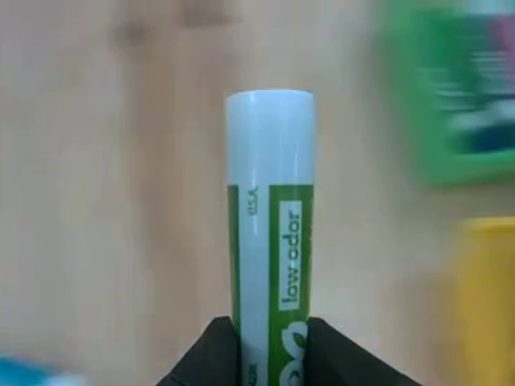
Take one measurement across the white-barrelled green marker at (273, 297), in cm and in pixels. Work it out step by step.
Physical span: about 1.5 cm
Edges: (232, 297), (309, 297)
Span in pixels = 309 - 232 = 77 px
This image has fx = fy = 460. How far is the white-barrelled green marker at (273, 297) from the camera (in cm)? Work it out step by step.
Distance = focal length * physical span / span in pixels = 460 * 1.5 / 77 = 9.0 cm
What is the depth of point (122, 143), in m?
0.28
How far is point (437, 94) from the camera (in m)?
0.27
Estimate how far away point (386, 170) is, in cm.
27.3
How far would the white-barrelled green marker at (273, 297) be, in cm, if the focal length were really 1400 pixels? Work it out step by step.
Distance = focal length * physical span / span in pixels = 1400 * 1.5 / 77 = 27.3 cm
